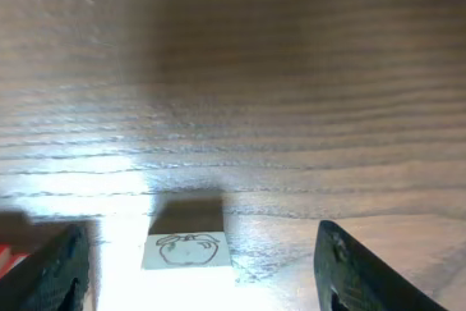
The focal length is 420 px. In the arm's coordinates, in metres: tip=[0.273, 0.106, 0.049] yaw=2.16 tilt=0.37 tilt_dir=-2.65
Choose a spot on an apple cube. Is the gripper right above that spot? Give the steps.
Apple cube: pixel (188, 250)
Going straight down, the gripper lands at: (188, 189)
Offset right in the picture: about -0.001 m
Offset up in the picture: about -0.019 m
Picture right, in the arm's axes = (cos(yaw), sin(yaw)) = (cos(2.16), sin(2.16)) = (-0.556, 0.831)
Picture up, in the arm's axes = (-sin(yaw), cos(yaw)) = (-0.831, -0.556)
Move = offset right * picture right + offset up * picture up = -0.001 * (-0.556, 0.831) + (-0.019) * (-0.831, -0.556) = (0.016, 0.010) m
New position = tip + move = (0.273, 0.106) + (0.016, 0.010) = (0.289, 0.116) m
Length of the move = sqrt(0.016^2 + 0.010^2) = 0.019 m
Lined up (within 0.02 m)? 0.019 < 0.02, so yes
